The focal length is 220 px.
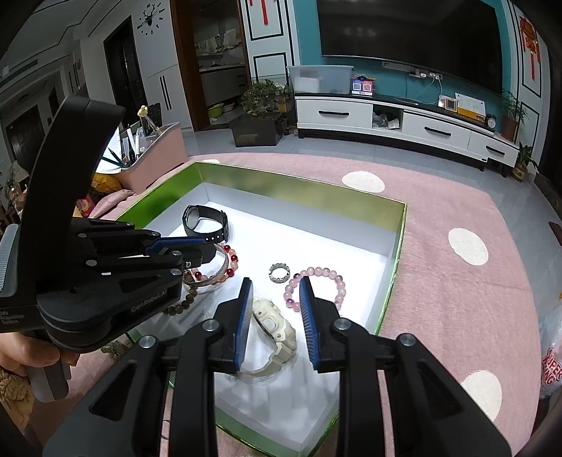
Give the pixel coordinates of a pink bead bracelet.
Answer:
(316, 287)

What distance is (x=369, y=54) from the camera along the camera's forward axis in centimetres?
122.8

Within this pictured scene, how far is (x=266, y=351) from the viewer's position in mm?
159

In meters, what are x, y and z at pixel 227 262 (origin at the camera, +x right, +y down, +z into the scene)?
(-0.057, 0.037, 0.229)

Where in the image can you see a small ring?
(279,273)

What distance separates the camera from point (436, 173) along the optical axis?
1.204m

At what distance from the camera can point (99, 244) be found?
114mm

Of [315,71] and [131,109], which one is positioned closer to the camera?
[315,71]

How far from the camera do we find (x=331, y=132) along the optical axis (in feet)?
5.309

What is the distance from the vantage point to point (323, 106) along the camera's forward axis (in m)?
1.463

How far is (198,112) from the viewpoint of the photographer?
2.346 meters

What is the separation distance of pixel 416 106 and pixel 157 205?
1.721 m

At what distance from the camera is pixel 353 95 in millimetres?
1358

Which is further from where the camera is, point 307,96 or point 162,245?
point 307,96

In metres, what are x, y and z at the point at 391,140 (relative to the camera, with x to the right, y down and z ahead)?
(0.874, -0.695, 1.472)

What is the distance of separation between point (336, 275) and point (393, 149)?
1671 millimetres

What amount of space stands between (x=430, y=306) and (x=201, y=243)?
225 mm

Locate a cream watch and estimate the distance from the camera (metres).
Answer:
(274, 324), 0.140 metres

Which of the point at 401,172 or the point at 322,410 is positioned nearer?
the point at 322,410

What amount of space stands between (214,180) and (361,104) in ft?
4.996
